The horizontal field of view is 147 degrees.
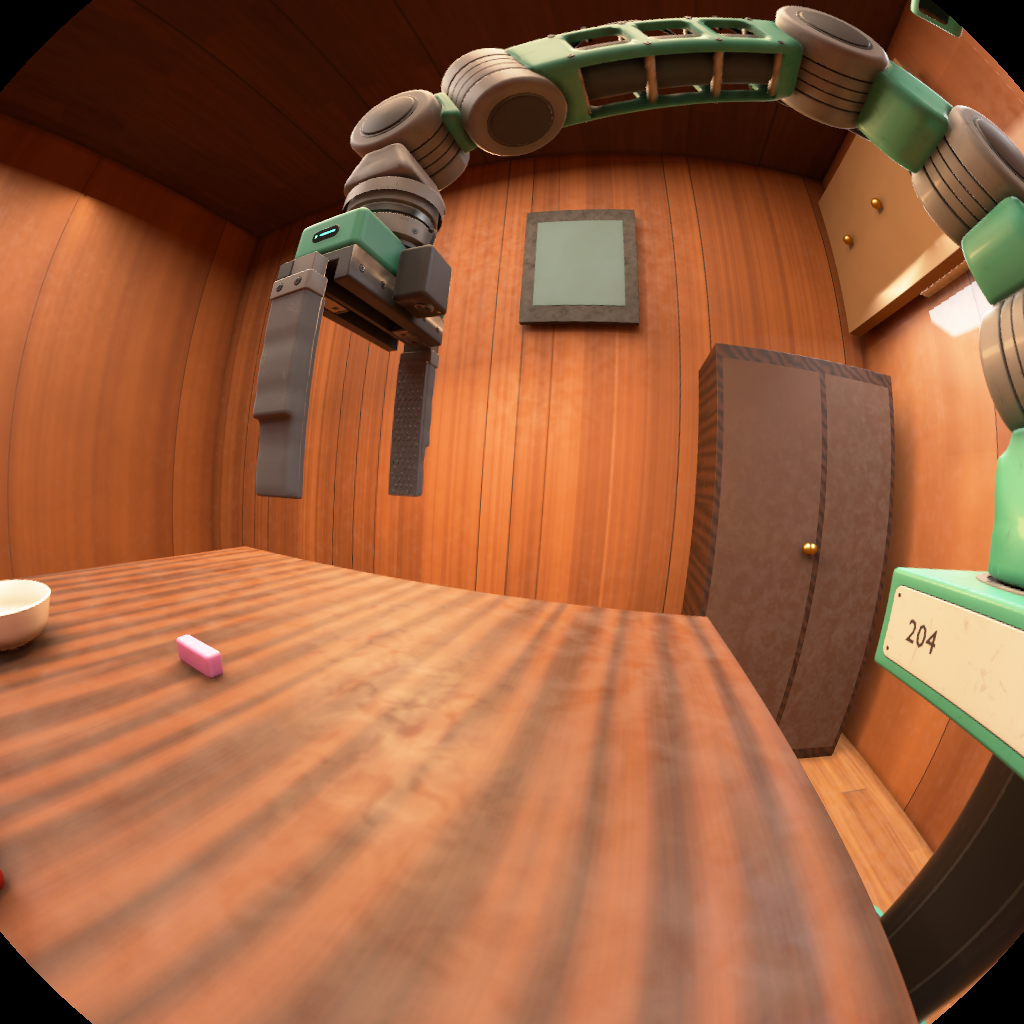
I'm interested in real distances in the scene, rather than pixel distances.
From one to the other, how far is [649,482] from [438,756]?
1.508 meters

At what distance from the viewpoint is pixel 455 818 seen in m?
0.171

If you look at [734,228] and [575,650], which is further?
[734,228]

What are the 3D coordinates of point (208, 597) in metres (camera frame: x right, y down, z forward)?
(-0.433, 0.122, 0.446)

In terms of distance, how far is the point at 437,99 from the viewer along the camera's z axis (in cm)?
17.5

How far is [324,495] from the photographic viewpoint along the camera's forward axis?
200.6cm

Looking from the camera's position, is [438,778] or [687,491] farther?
[687,491]

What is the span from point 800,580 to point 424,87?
2.618 metres

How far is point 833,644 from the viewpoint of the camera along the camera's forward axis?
1048 mm

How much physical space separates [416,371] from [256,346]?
2.710 m

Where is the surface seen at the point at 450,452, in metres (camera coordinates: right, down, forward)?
(-0.281, -0.272, 1.798)

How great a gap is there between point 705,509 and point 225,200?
340.3cm

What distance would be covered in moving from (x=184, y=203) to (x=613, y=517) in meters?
3.388

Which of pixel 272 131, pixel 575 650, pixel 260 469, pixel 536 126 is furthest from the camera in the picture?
pixel 272 131

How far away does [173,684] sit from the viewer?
0.228 meters

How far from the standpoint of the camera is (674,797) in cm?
18.6

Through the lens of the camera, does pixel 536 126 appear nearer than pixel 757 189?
Yes

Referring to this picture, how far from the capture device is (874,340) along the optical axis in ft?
3.777

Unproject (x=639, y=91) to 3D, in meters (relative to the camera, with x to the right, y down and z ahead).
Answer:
(0.097, -0.320, 0.170)

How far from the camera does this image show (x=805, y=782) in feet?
0.567

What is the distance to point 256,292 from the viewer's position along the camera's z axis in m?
2.168

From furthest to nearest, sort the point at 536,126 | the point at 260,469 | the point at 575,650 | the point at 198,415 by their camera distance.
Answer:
the point at 198,415
the point at 575,650
the point at 536,126
the point at 260,469

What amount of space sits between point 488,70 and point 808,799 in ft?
1.707
